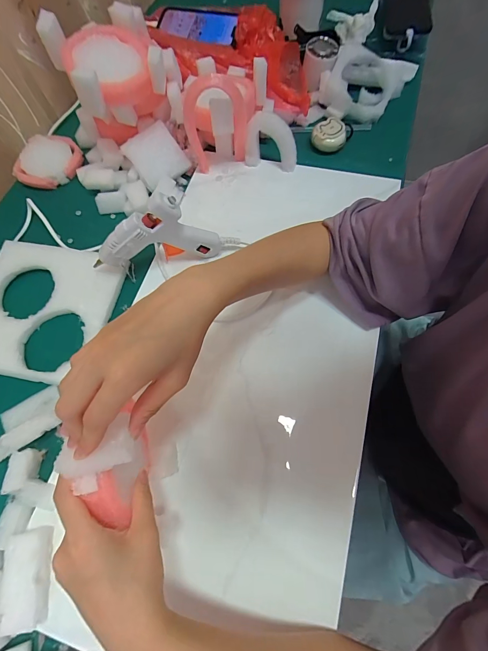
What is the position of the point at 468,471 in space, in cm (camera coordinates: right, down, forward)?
(20.8, 13.5, 29.5)

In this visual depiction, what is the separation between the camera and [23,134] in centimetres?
61.7

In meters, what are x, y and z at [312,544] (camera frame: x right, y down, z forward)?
(0.063, 0.200, 0.291)

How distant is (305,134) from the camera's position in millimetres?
515

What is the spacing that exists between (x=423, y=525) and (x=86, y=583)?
41.0cm

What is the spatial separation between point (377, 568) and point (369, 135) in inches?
25.19

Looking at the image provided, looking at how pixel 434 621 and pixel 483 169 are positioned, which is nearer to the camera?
pixel 483 169

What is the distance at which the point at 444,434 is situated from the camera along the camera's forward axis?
0.322 metres

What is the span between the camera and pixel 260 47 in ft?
1.748

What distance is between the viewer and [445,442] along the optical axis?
0.321m

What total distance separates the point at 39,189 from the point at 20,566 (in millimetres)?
500

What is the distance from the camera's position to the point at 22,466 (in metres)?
0.318

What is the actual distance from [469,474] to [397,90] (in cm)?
57.6

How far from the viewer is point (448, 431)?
1.036ft

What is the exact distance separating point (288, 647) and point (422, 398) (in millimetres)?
265

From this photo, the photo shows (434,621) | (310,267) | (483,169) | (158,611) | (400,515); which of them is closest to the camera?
(158,611)

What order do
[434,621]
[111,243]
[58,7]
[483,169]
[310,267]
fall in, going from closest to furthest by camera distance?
[483,169], [310,267], [111,243], [58,7], [434,621]

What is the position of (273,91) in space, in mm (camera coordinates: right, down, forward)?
(44, -351, 478)

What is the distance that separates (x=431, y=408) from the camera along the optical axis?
343 mm

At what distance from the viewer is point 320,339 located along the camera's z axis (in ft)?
1.200

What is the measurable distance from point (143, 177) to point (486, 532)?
0.568 meters

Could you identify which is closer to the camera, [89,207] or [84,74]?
[84,74]

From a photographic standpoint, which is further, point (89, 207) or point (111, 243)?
point (89, 207)
